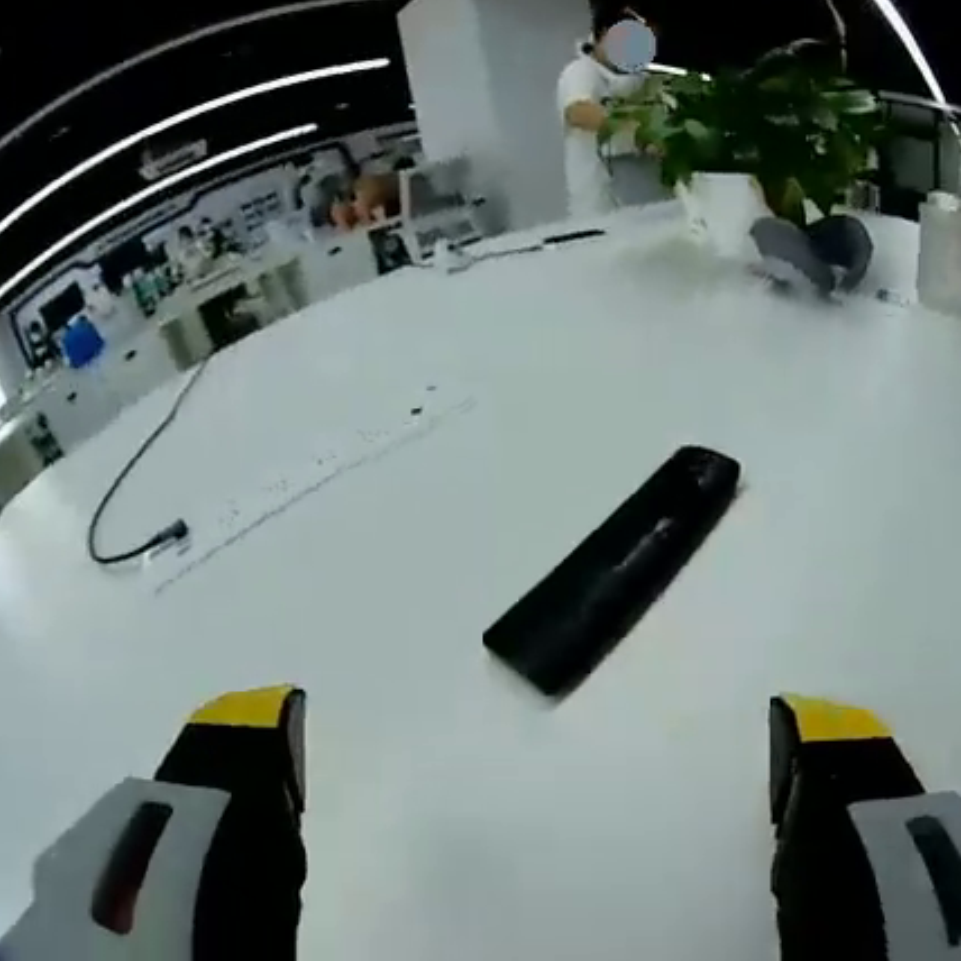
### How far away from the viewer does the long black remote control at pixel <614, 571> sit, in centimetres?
Close to 19.3 centimetres.

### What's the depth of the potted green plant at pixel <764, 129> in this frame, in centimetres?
40.8 centimetres.

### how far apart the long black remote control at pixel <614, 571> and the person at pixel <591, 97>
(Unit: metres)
~1.341 metres

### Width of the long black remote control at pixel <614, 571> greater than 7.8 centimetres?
No

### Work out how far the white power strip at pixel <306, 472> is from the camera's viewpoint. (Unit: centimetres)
The depth is 31.1 centimetres.

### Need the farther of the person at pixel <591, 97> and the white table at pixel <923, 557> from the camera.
The person is further.

